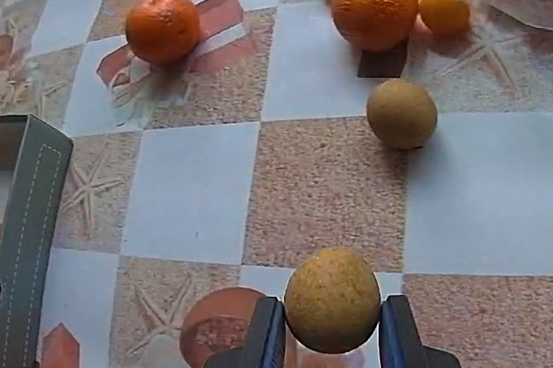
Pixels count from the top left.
What width must the gripper clear to close on the tan round fruit at pixel (330, 298)? (Unit: cm) Number only.

2.4

Need depth of the tan round fruit at pixel (330, 298) from the camera. (Unit: cm) Number only.

11.5

